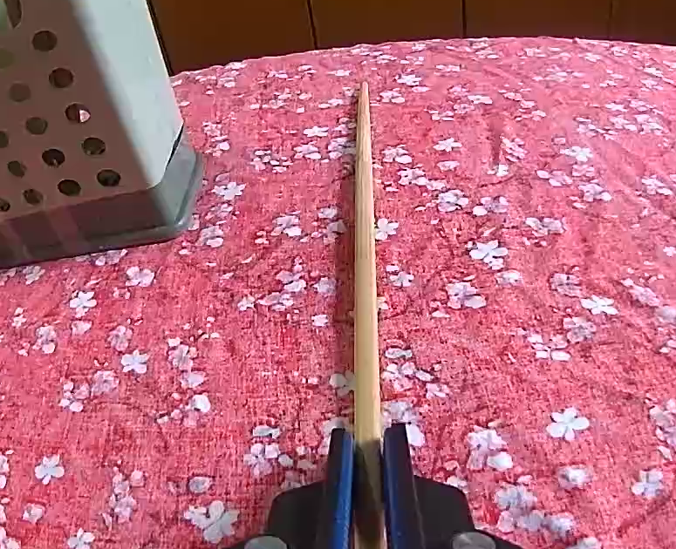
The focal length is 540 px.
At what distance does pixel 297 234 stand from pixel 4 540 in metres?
0.141

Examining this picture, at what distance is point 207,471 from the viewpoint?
13.1cm

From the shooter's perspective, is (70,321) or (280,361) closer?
(280,361)

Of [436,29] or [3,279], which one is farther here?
[436,29]

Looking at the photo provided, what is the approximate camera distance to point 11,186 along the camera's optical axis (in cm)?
17.9

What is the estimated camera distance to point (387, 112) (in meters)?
0.242

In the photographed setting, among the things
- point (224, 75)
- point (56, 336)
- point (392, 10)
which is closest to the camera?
point (56, 336)

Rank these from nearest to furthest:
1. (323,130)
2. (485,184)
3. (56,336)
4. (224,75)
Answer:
1. (56,336)
2. (485,184)
3. (323,130)
4. (224,75)

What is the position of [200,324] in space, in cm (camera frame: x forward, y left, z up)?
(16.7, 4.4, -1.6)

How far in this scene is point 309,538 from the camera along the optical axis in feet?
0.253

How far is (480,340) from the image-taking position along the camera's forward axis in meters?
0.148

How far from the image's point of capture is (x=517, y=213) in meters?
0.184

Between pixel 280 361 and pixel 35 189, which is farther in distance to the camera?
pixel 35 189

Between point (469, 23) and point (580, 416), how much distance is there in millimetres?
1338

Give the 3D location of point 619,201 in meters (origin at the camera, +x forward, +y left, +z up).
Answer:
(0.182, -0.105, 0.029)

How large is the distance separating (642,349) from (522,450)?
1.95 inches

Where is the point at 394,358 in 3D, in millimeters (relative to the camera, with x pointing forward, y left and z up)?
(148, -16, -23)

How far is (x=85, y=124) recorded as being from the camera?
0.536 ft

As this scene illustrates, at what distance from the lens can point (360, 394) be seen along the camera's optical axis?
0.446 ft

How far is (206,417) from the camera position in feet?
0.467

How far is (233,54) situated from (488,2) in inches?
25.78

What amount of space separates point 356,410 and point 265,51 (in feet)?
4.307

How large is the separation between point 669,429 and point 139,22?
0.213 meters
